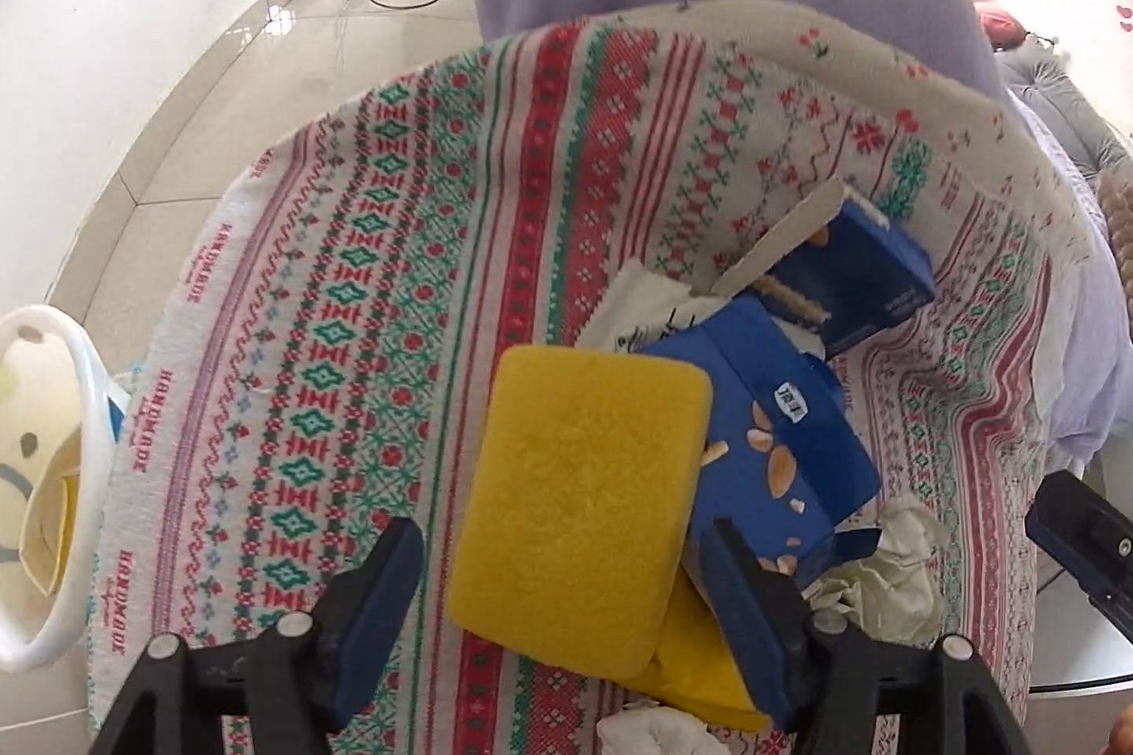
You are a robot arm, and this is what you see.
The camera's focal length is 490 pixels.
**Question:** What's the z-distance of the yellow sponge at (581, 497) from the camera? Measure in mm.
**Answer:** 115

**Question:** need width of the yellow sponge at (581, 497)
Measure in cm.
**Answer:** 5

